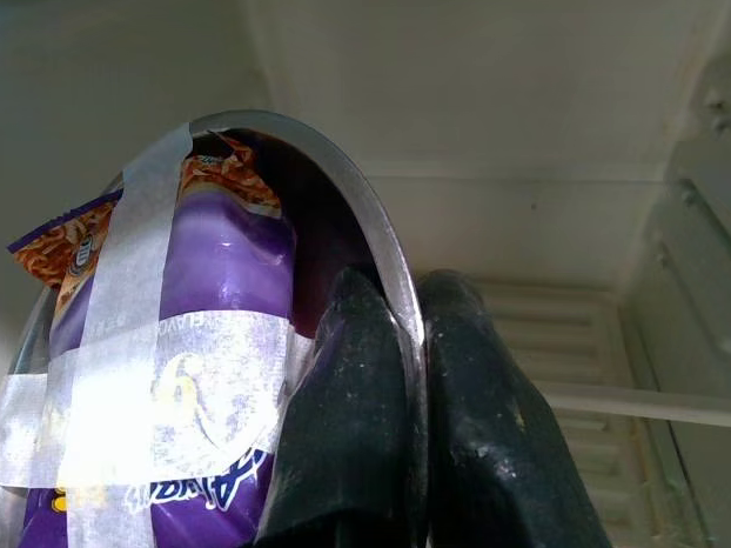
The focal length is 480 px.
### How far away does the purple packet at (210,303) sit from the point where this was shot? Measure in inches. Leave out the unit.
4.0

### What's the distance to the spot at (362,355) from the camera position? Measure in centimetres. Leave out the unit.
6.7

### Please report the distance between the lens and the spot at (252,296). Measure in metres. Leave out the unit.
0.106

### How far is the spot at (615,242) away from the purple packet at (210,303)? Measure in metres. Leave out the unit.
0.399

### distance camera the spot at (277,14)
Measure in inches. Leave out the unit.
13.6

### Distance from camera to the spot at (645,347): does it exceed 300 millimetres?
yes

